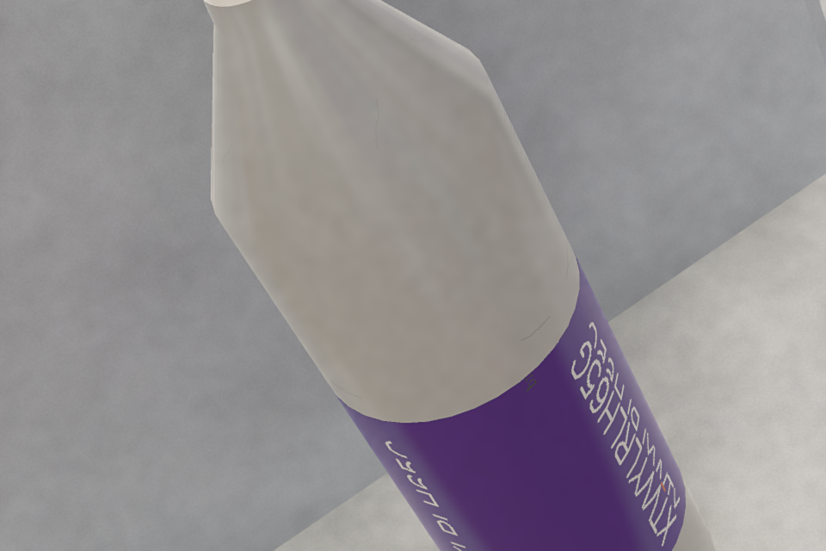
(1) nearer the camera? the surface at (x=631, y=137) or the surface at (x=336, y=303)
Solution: surface at (x=336, y=303)
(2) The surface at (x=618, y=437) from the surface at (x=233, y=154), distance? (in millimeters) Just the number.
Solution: 165
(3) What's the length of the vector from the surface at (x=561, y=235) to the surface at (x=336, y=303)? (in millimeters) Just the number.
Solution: 80
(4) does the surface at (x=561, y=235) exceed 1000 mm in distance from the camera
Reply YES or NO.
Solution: NO
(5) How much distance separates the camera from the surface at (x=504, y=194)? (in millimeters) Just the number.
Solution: 492
